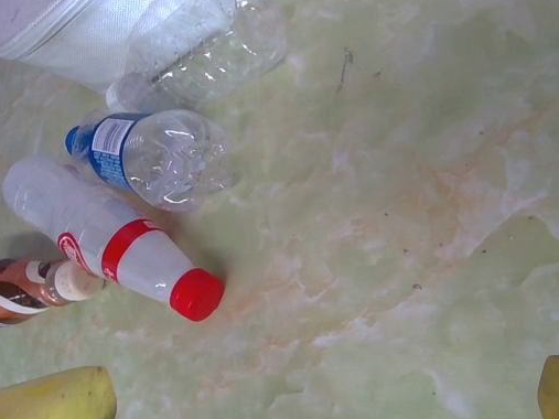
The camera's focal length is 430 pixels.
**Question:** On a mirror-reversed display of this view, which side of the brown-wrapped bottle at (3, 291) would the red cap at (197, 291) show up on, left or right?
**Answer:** left

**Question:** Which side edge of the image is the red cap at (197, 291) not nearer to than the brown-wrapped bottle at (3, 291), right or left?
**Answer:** left

